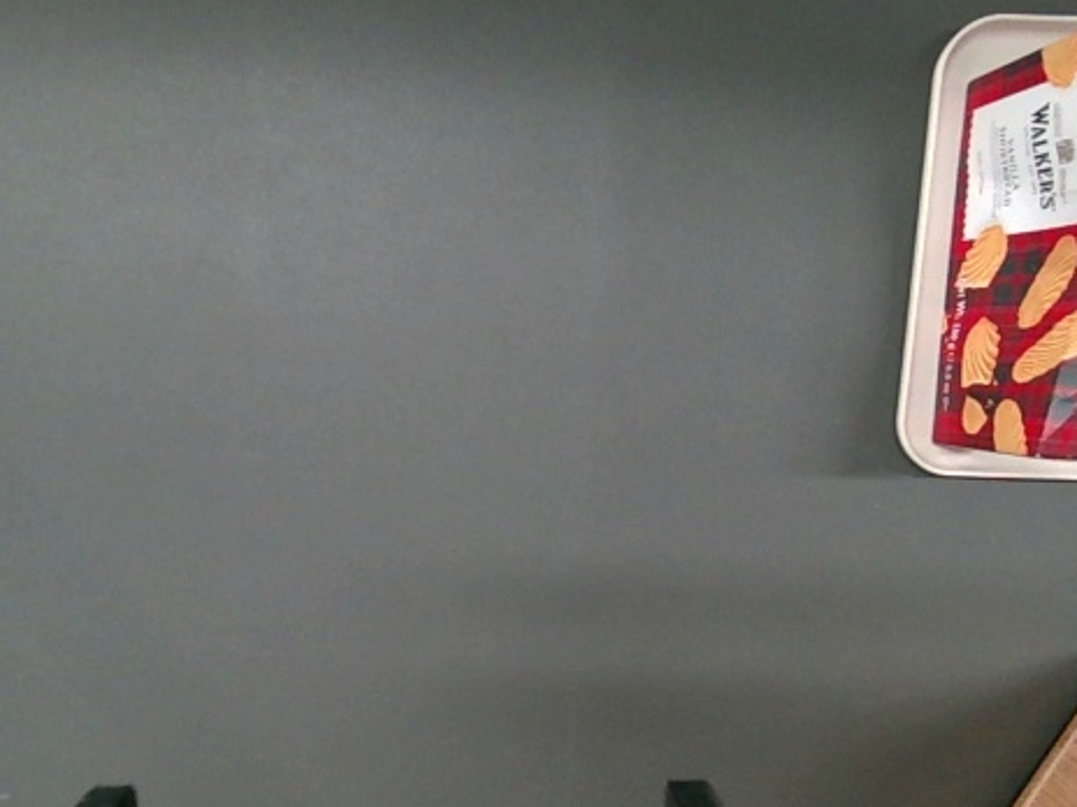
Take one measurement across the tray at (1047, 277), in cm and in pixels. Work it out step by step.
Actual size ≈ 27.2 cm
Edges: (1047, 17), (1047, 478)
Apparent size = 478 − 17 = 461 px
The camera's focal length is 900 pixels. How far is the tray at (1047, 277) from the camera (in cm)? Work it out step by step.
Depth = focal length × actual size / apparent size = 900 × 27.2 / 461 = 53.1 cm
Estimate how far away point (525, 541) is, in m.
0.572
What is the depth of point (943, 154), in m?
0.533
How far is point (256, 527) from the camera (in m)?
0.572
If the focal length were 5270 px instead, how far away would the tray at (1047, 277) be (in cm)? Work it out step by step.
Depth = focal length × actual size / apparent size = 5270 × 27.2 / 461 = 310.9 cm
